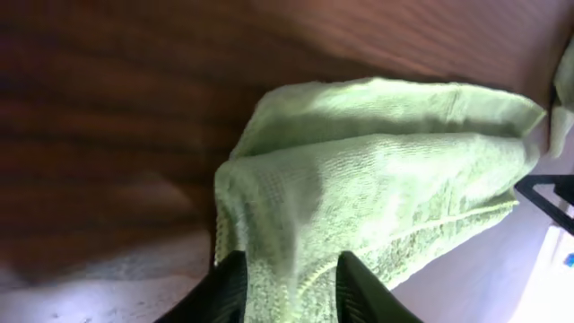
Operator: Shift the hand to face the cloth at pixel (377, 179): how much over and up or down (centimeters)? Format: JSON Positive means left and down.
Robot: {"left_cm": -4.1, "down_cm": -0.7}
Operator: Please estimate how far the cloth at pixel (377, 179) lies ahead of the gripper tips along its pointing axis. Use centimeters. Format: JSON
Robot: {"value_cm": 4.5}
